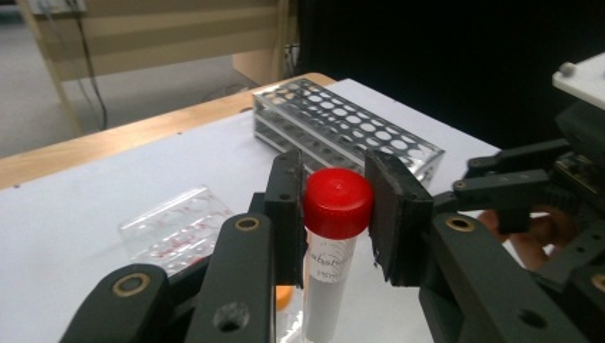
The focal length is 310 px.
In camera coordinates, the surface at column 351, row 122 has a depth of 395 millimeters.
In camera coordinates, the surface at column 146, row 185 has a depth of 378 millimeters.
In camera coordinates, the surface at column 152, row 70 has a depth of 2308 millimeters.
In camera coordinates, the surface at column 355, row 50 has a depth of 1367 millimeters.
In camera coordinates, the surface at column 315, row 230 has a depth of 97 millimeters.
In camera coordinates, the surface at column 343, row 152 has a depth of 346 millimeters.
